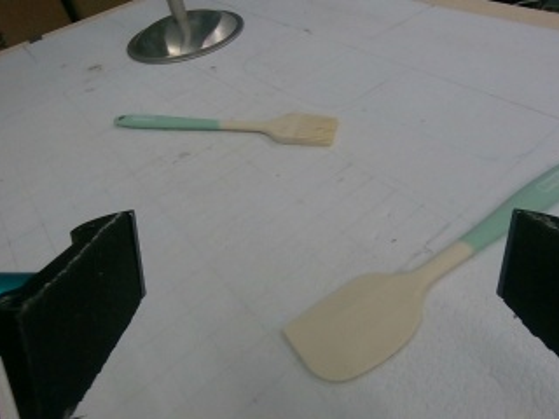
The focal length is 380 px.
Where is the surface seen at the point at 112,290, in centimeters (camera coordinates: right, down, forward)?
(-3.0, 1.5, 6.9)

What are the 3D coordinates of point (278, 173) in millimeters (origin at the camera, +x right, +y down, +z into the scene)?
(-1, -25, 269)

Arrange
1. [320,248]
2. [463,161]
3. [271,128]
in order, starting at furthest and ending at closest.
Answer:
[271,128] > [463,161] > [320,248]

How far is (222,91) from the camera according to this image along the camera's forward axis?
362 mm

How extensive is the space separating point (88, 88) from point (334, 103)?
27.5 centimetres

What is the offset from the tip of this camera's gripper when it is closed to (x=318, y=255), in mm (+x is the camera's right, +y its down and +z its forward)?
(13, 20, 103)

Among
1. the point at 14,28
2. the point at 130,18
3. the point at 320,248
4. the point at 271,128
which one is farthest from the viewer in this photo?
the point at 14,28

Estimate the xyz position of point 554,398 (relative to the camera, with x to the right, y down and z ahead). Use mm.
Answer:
(110, 76, 151)

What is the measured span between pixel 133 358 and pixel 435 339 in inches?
5.76

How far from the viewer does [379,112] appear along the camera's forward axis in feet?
0.988

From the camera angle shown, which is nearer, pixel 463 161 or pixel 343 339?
pixel 343 339

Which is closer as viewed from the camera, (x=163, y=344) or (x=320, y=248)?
(x=163, y=344)

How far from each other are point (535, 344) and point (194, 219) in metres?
0.196

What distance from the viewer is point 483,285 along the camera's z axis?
188mm

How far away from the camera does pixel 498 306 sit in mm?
180

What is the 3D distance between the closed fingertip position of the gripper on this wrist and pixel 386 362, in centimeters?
9.4

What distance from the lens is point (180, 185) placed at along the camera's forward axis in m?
0.276

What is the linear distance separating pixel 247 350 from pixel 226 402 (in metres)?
0.025

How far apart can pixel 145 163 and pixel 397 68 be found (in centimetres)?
23.5

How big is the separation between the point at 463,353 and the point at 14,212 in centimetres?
31.0

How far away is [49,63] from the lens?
0.476 m

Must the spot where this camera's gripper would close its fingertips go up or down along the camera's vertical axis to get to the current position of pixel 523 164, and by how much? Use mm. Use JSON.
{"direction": "up", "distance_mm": 35}

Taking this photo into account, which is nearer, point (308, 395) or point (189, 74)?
point (308, 395)

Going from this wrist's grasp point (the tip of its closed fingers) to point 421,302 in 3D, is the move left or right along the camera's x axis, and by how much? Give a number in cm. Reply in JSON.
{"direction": "right", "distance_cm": 6.1}

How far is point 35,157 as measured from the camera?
13.02 inches

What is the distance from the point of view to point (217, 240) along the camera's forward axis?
23.5cm

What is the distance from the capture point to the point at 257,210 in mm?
247
